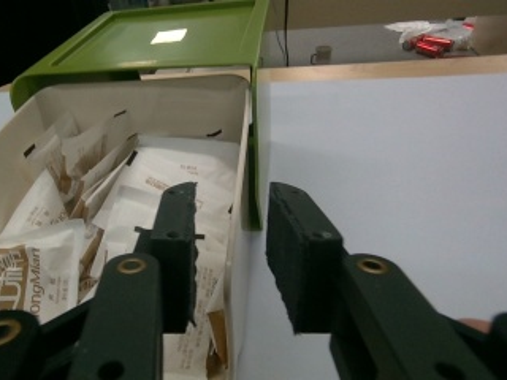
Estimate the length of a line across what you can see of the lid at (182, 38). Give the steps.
Physical size ≈ 14.3 cm
Endpoints: (35, 64), (263, 24)
Apparent size = √((263 - 35)² + (64 - 24)²) = 231 px
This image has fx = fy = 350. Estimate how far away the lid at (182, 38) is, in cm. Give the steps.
Distance from the camera = focal length × physical size / apparent size = 350 × 14.3 / 231 = 21.7 cm
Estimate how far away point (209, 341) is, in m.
0.151
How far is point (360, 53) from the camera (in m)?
1.819
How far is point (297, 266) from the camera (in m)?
0.078
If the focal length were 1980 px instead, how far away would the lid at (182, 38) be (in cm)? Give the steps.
Distance from the camera = focal length × physical size / apparent size = 1980 × 14.3 / 231 = 122.6 cm
